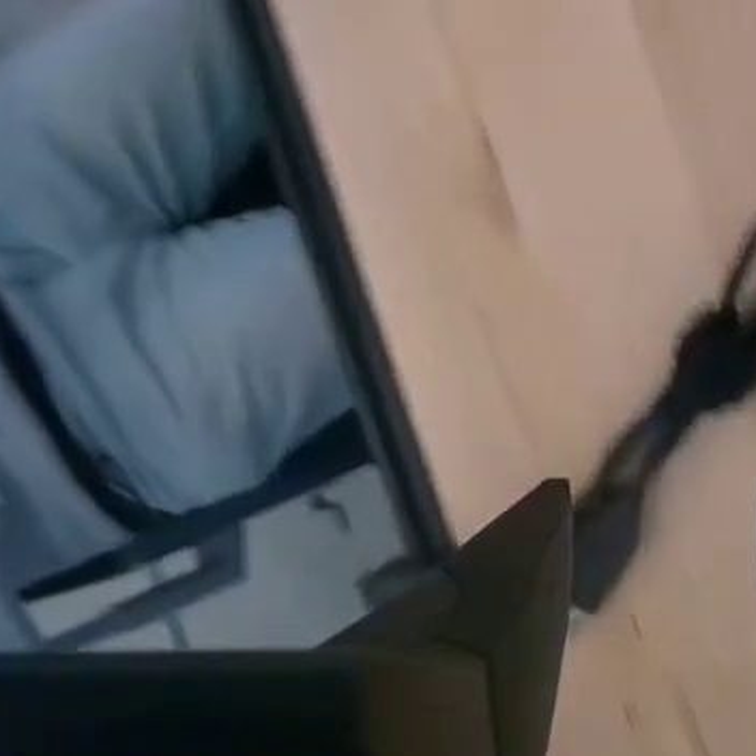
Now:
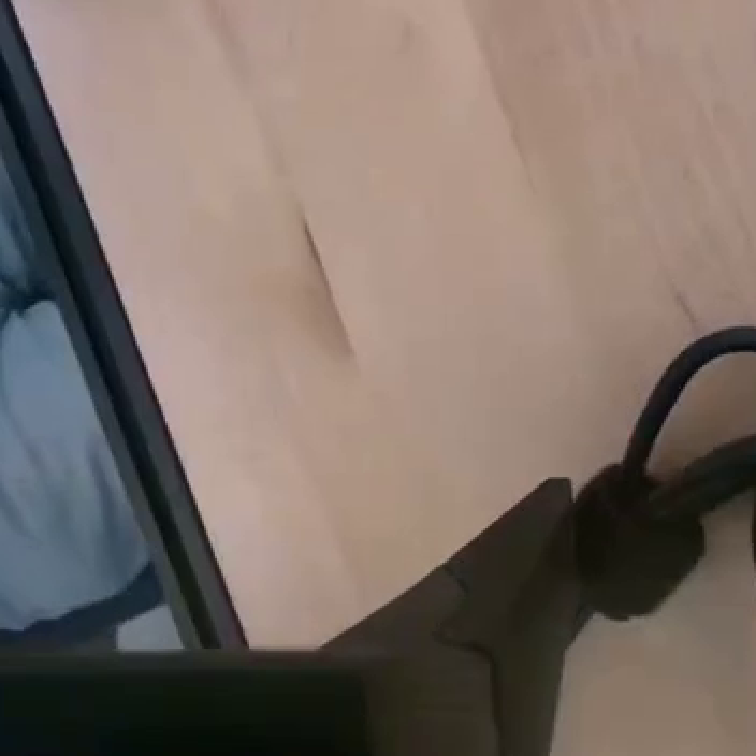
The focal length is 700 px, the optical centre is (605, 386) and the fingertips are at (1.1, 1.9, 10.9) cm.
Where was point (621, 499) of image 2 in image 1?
[725, 325]
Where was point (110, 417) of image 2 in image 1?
[330, 293]
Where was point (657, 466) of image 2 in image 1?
[750, 304]
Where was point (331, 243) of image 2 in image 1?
[506, 147]
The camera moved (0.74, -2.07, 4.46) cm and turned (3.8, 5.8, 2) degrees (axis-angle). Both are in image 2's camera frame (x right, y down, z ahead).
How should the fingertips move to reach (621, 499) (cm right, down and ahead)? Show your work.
Match in image 1: (725, 325)
Lens distortion: small
Without the rotation = (725, 325) rotated by (-3.8, -5.8, -2) degrees = (651, 369)
Shift in y = 369 − 499 = -130 px
Pixels from centre = 369 − 386 = -17 px
Depth = (focal length × move down − pixels from centre × move ahead) ÷ shift = (700 × (-2.07) − (-17) × 4.46) ÷ (-130) = (-1449 − (-75.82)) ÷ (-130) = -1373.18 ÷ (-130) = 10.6 cm
Right of the camera = (x − centre x) × depth ÷ focal length = (621 − 605) × 10.6 ÷ 700 = 0.2 cm
Down from the camera = (y − centre y) × depth ÷ focal length = (499 − 386) × 10.6 ÷ 700 = 1.7 cm
Offset = (right, down, depth) − fingertips = (0.2, 1.7, 10.6) − (1.1, 1.9, 10.9) = (-0.9, -0.2, -0.3) cm
Between the fingers? yes
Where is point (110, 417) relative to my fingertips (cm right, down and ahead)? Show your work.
Match in image 1: (330, 293)
Lens distortion: small
Without the rotation = (330, 293) rotated by (-3.8, -5.8, -2) degrees = (244, 348)
Shift in x = 244 − 110 = 134 px
Pixels from centre = 244 − 605 = -361 px
Depth = (focal length × move right − pixels from centre × move ahead) ÷ shift = (700 × 0.74 − (-361) × 4.46) ÷ 134 = (518 − (-1610.06)) ÷ 134 = 2128.06 ÷ 134 = 15.9 cm
Right of the camera ≈ -11.4 cm
Down from the camera ≈ 0.7 cm
Offset = (right, down, depth) − fingertips = (-11.4, 0.7, 15.9) − (1.1, 1.9, 10.9) = (-12.5, -1.2, 5.0) cm
Between the fingers? no
